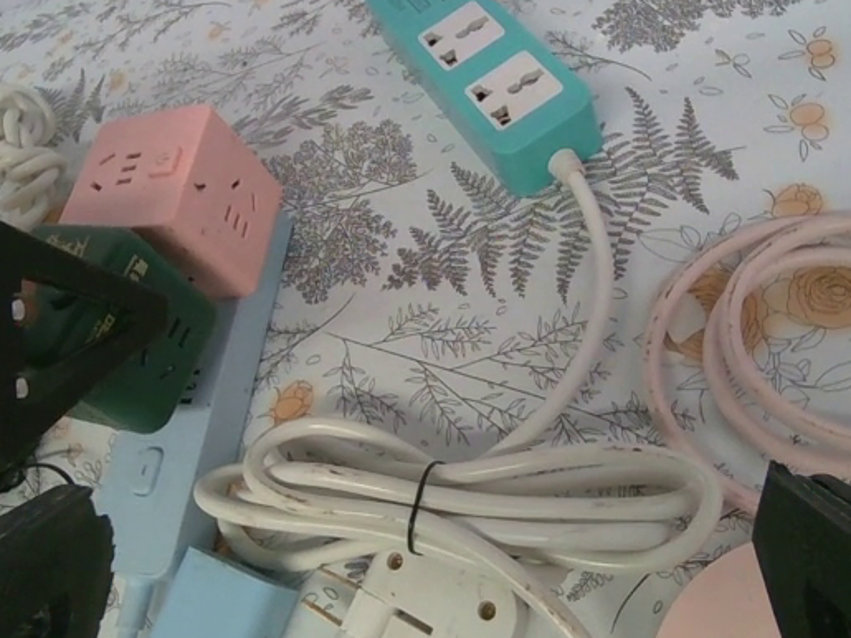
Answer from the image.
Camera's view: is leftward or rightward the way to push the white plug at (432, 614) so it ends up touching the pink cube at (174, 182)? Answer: leftward
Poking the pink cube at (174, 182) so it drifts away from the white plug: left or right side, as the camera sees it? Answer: right
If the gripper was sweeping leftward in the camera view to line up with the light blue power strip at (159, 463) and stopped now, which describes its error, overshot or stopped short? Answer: stopped short
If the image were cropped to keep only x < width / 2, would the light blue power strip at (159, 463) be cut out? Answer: no
